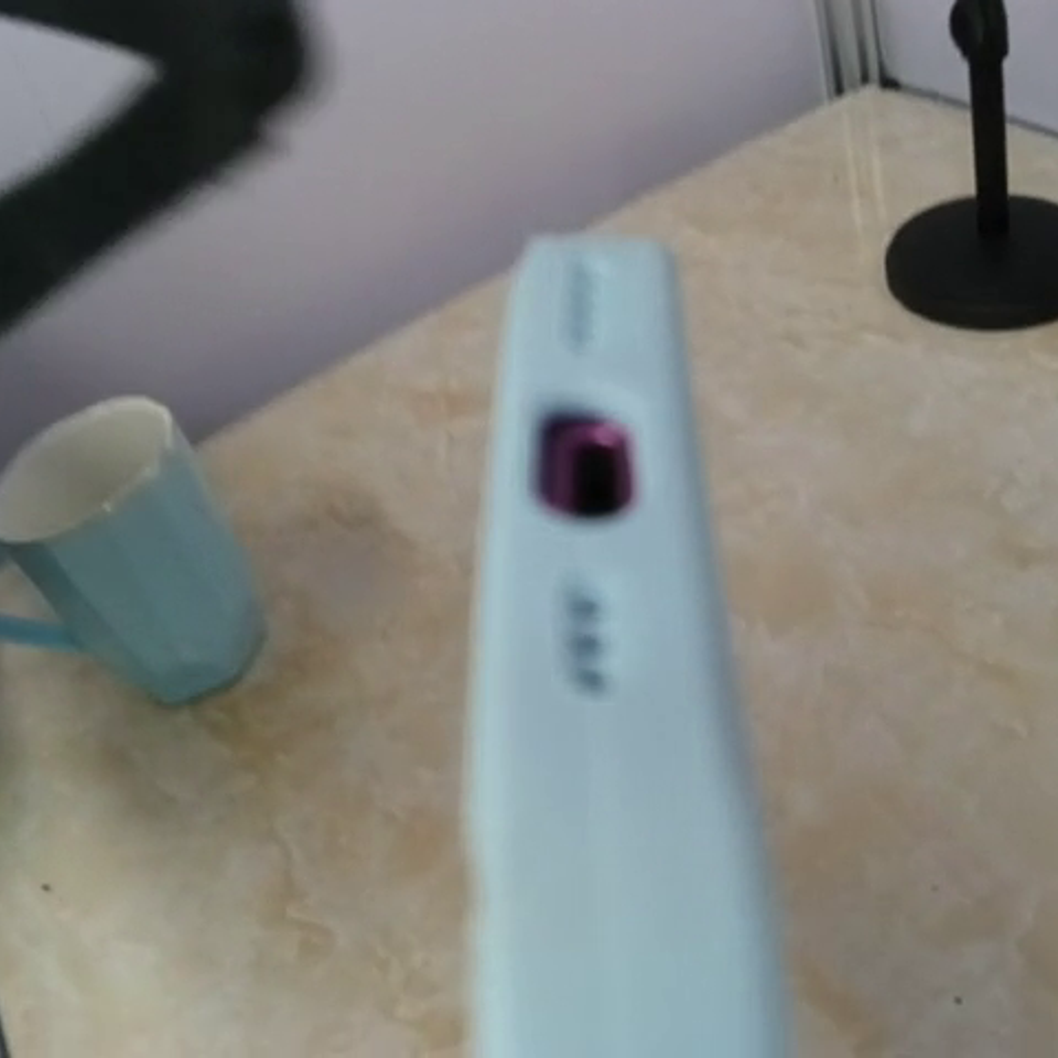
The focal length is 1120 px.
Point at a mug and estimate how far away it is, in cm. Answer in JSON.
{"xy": [104, 552], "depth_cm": 38.7}
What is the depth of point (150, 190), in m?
0.095
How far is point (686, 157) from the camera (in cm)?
76.8
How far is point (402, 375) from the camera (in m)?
0.609
